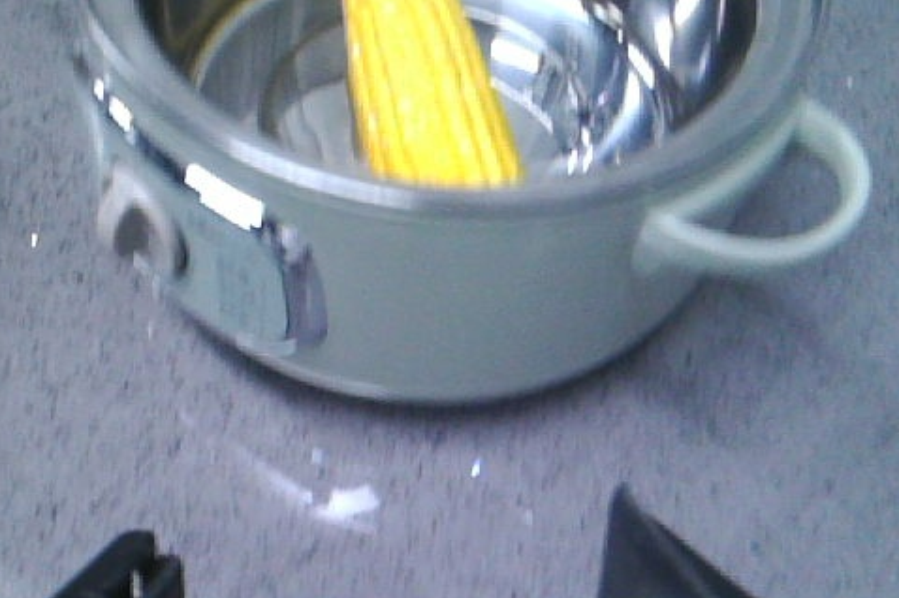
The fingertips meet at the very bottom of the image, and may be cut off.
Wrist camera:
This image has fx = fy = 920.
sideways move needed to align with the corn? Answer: Right: 1.6 cm
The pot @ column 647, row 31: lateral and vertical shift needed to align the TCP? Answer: Right: 10.5 cm, then up: 5.5 cm
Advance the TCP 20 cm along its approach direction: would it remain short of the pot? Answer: Yes
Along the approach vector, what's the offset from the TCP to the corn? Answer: 21.6 cm
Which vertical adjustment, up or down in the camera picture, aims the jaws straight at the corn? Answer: Up
